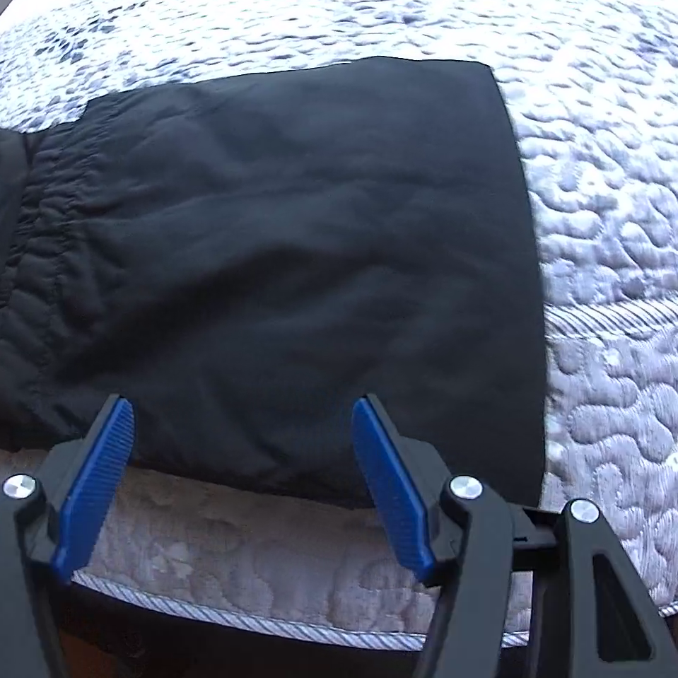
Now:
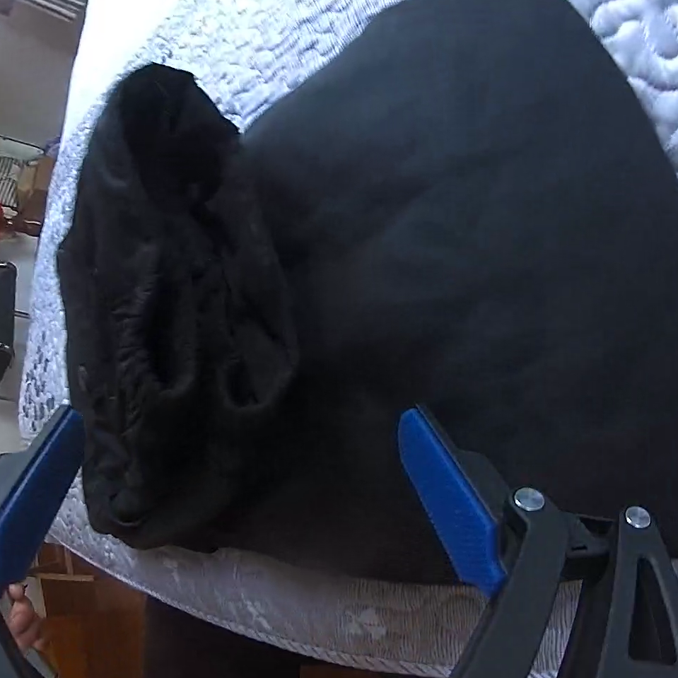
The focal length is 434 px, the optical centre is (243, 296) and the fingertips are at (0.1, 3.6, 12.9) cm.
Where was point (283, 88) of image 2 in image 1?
[243, 74]
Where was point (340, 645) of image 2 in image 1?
[139, 582]
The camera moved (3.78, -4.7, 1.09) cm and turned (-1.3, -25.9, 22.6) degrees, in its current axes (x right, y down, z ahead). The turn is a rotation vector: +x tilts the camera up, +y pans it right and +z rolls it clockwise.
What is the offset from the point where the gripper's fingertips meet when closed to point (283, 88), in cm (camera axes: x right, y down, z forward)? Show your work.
In image 1: (243, 74)
Lens distortion: too large to triangulate
Depth ≈ 28.4 cm
Right of the camera ≈ 2.9 cm
Down from the camera ≈ -14.9 cm
From the fingertips = (right, down, depth) - fingertips = (2.9, -14.9, 28.4) - (0.1, 3.6, 12.9) = (2.8, -18.5, 15.5) cm
Between the fingers? no
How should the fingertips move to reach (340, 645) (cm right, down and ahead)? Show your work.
In image 1: (139, 582)
Lens distortion: too large to triangulate
Depth ≈ 16.9 cm
Right of the camera ≈ 5.1 cm
Down from the camera ≈ 18.4 cm
From the fingertips = (right, down, depth) - fingertips = (5.1, 18.4, 16.9) - (0.1, 3.6, 12.9) = (5.0, 14.8, 4.0) cm
Between the fingers? no
